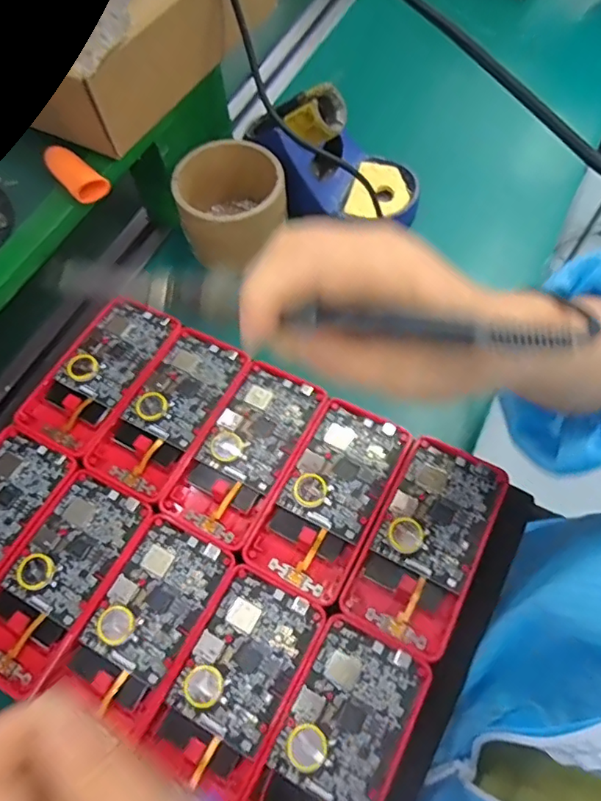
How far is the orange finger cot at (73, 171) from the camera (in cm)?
34.1
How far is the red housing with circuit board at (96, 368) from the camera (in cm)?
38.8
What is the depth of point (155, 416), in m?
0.366
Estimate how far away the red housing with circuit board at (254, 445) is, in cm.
35.4
